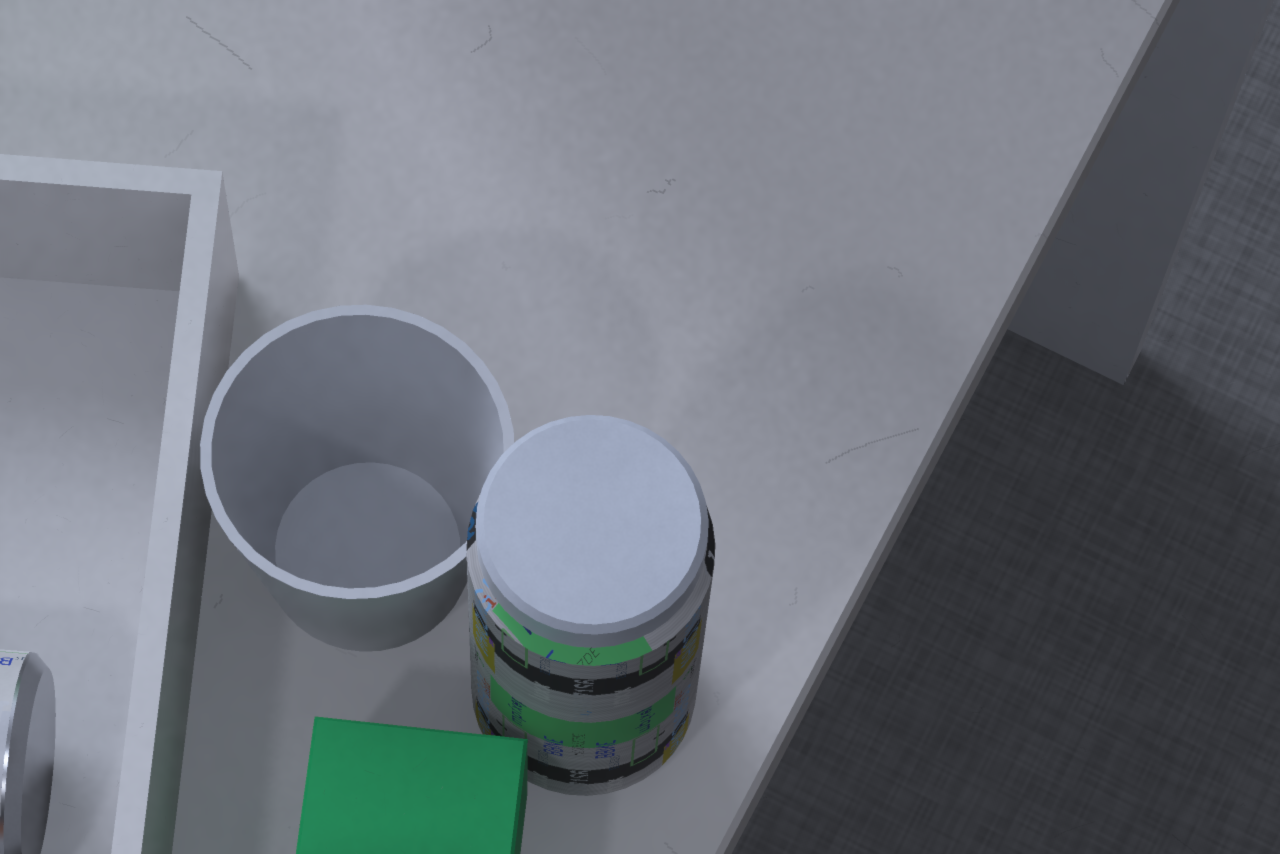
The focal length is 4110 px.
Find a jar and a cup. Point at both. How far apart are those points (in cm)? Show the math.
Jar: at (589, 601), depth ≈ 103.6 cm
Cup: at (355, 469), depth ≈ 120.0 cm
Difference in the image plane ≈ 7.7 cm
Depth difference = 120.0 - 103.6 = 16.4 cm
Straight-line distance = √(difference in the image plane² + depth difference²) = √(7.7² + 16.4²) = 18.1 cm
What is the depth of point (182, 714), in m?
1.162
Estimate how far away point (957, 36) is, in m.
1.260
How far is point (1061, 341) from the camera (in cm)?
196.4
